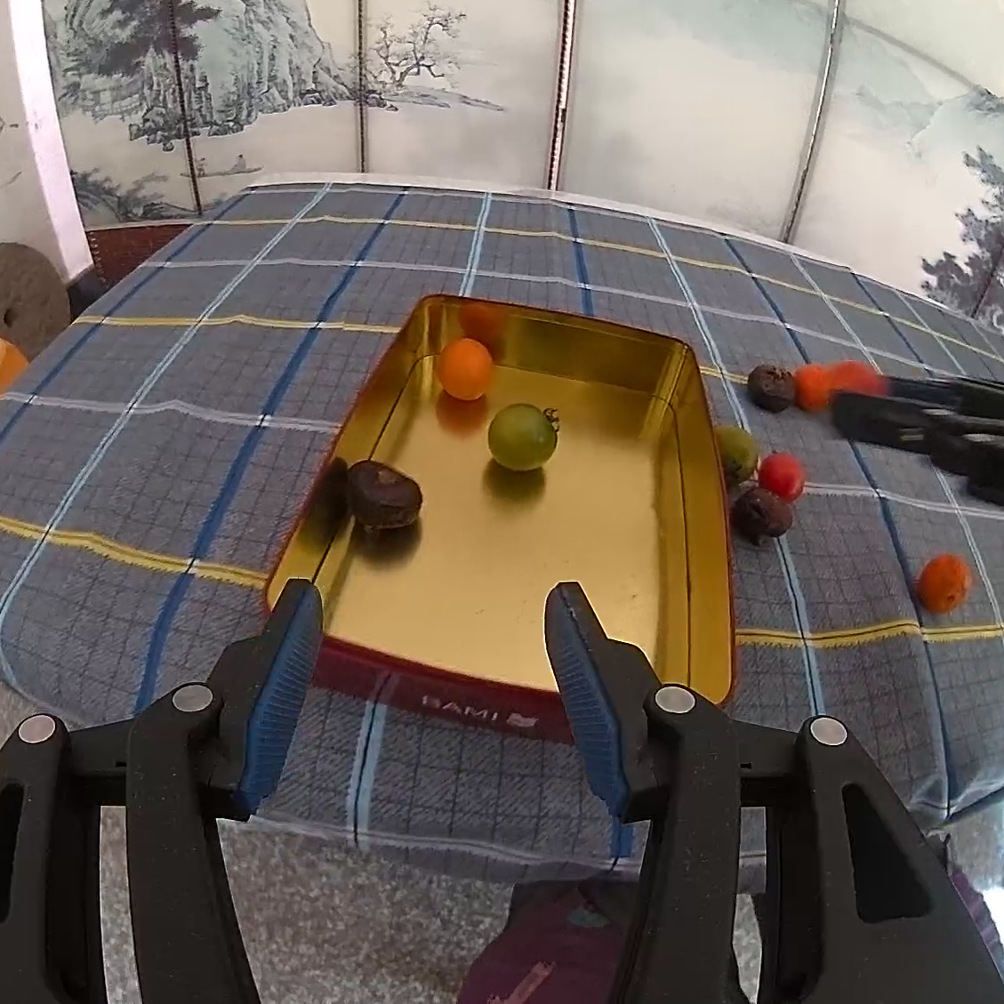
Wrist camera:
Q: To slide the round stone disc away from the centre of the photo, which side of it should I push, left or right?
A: right
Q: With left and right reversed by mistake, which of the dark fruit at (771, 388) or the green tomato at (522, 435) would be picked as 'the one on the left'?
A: the dark fruit
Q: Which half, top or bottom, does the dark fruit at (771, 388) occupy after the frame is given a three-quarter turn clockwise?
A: top
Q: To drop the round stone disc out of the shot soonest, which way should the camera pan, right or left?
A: right
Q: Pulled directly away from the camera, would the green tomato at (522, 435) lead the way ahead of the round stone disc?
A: no
